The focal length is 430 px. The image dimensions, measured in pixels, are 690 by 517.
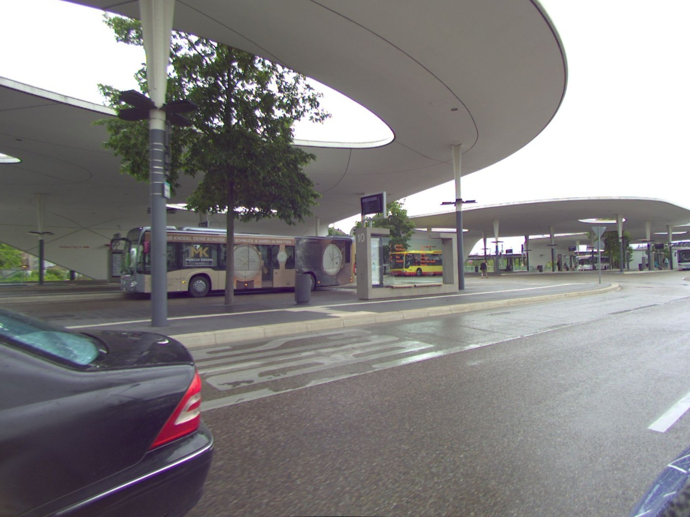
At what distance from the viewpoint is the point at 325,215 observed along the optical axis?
4745 centimetres

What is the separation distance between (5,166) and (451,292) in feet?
86.2

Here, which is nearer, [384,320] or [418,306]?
[384,320]

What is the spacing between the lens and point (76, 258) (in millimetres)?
41151

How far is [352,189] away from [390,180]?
398 centimetres

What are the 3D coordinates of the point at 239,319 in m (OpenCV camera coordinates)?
(-2.30, 1.28, 9.33)

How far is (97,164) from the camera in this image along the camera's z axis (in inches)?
921

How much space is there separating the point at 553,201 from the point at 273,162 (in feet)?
127

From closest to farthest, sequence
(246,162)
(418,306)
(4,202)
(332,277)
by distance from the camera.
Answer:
1. (418,306)
2. (246,162)
3. (332,277)
4. (4,202)

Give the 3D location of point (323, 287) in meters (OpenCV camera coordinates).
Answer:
(-1.28, 1.66, 25.69)

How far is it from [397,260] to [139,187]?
21.3 m

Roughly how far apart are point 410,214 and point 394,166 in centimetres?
3038

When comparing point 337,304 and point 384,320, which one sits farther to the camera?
point 337,304

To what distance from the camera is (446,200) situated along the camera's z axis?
2163cm

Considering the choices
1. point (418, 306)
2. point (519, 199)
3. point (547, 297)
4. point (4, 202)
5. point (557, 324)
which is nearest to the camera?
point (557, 324)

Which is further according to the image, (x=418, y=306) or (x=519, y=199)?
(x=519, y=199)

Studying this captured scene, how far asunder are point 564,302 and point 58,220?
4304 centimetres

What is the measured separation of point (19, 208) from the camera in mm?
36950

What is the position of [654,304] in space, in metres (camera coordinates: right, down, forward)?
(10.05, 1.44, 14.09)

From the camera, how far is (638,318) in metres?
10.9

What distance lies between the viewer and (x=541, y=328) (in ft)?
30.0

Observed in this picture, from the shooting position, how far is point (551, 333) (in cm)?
876

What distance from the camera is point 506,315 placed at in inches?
451
